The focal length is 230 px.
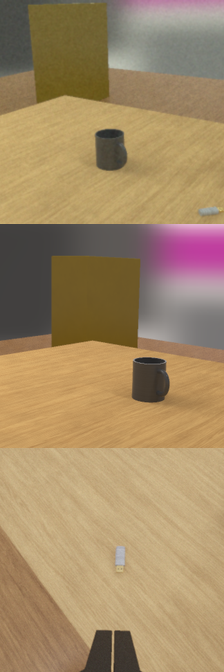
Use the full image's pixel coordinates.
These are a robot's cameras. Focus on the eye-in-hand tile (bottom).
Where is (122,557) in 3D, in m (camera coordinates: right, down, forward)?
(0.018, -0.005, 0.402)

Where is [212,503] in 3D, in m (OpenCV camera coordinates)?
(0.197, -0.111, 0.452)

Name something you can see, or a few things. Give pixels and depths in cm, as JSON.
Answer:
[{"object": "plug", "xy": [119, 558], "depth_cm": 40.1}]

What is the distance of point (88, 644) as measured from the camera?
0.36 meters

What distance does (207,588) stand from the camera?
389 mm

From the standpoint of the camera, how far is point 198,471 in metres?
0.48

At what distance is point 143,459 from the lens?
498mm

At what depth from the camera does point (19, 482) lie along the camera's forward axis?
48.1 cm

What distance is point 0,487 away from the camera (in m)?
0.48

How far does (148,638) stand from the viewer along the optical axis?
36.3cm

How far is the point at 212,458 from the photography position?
49.5 cm
